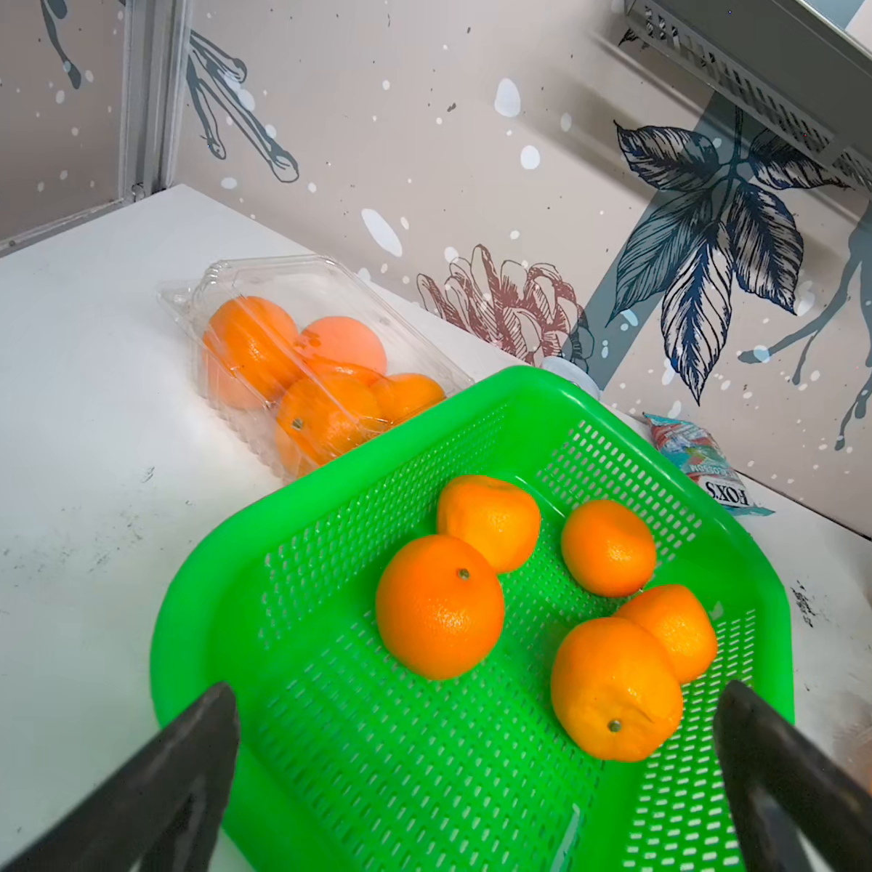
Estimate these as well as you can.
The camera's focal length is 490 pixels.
shift to point the gripper at the green tray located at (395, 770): Left 4 centimetres; down 18 centimetres.
depth at the green tray: 26 centimetres.
the orange located at (439, 607) side relative to gripper (left/right): Left.
